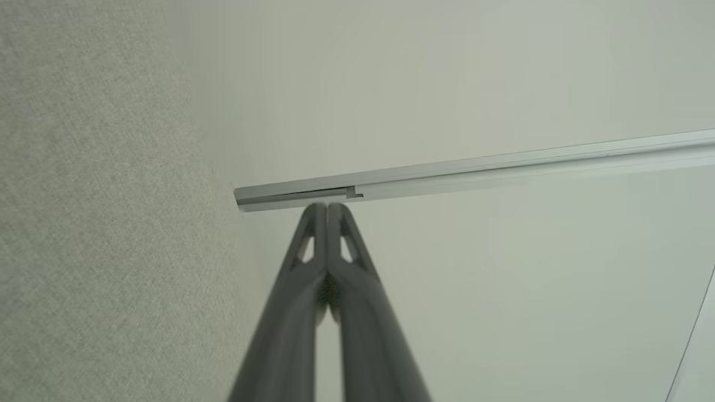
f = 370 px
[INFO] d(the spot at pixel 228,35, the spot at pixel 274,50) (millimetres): 80
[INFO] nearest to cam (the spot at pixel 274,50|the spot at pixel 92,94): spot at pixel 92,94
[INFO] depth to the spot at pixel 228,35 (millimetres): 593
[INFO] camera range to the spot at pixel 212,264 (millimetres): 331
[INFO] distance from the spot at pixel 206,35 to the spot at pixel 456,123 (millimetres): 456
